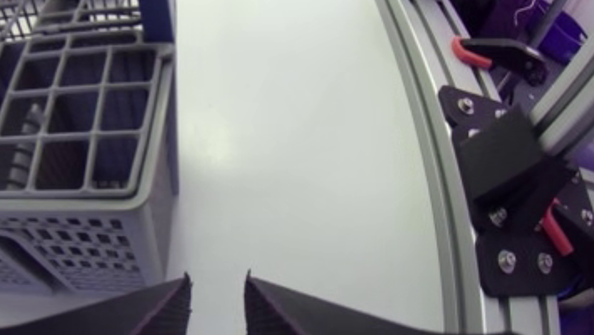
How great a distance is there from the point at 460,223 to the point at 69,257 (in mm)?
220

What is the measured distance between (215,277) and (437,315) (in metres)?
0.146

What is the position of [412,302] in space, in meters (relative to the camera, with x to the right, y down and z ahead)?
(0.077, 0.083, 0.225)

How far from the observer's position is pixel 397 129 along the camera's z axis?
30.2cm

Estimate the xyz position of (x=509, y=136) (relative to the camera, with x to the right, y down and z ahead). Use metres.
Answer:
(0.134, -0.020, 0.209)

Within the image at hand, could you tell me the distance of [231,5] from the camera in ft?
1.135

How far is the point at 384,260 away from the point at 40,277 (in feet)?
0.656

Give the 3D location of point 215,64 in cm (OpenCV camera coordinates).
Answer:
(-6.4, -8.4, 29.3)

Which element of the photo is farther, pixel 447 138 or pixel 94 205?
pixel 447 138

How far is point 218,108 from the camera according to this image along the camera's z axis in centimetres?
26.9

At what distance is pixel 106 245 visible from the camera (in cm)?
12.2

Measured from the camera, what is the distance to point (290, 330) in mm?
64

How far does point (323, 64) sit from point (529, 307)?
249mm

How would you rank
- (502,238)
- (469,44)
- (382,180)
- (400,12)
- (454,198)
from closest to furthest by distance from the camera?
(502,238) < (454,198) < (382,180) < (469,44) < (400,12)

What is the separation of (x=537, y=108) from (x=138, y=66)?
22.3 cm

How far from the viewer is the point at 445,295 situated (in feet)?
0.749

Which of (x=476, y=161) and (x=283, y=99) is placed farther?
(x=283, y=99)

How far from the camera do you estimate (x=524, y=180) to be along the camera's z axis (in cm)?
20.0

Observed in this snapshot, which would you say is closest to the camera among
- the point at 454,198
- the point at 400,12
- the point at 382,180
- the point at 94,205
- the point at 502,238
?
the point at 94,205

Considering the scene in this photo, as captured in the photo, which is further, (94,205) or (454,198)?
(454,198)

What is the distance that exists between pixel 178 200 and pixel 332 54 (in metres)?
0.196

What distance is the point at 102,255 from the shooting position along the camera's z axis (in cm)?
12.8

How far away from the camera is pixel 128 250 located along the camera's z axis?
0.127 metres
